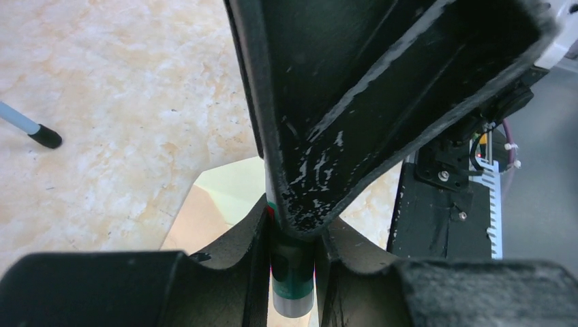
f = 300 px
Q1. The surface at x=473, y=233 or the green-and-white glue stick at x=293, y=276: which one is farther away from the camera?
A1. the surface at x=473, y=233

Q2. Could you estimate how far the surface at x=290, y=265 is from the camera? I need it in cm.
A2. about 12.0 centimetres

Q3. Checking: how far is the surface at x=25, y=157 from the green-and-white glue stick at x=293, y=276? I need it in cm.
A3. about 36.0 centimetres

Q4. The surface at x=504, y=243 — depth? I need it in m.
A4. about 0.347 metres

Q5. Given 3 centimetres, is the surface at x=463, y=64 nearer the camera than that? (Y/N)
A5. N

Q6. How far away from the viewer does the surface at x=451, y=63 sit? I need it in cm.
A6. about 6.1 centimetres

